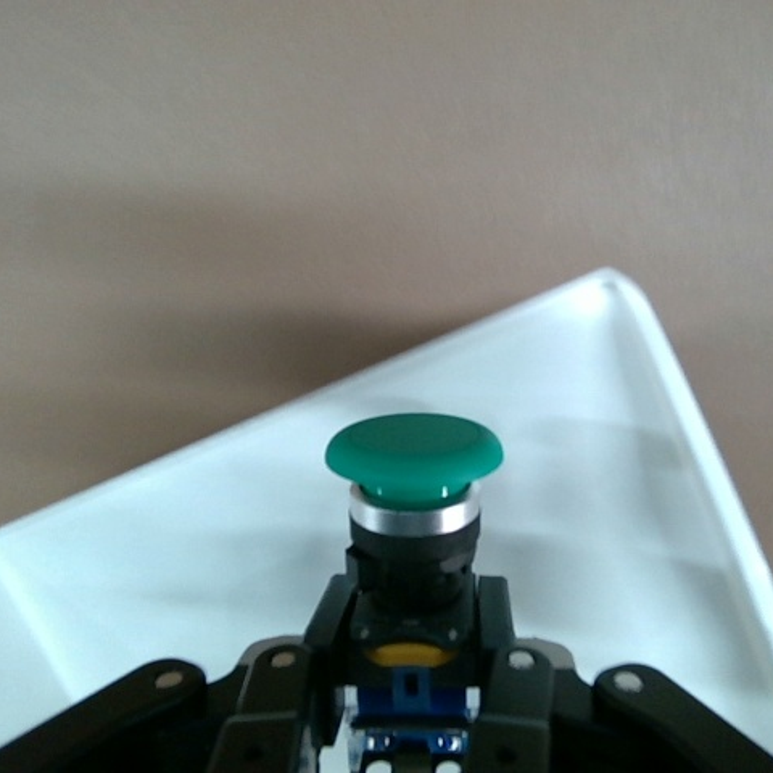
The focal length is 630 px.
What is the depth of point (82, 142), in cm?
27.5
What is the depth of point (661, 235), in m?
0.25
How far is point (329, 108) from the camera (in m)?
0.26
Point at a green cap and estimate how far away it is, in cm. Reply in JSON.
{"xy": [411, 459], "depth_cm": 13.2}
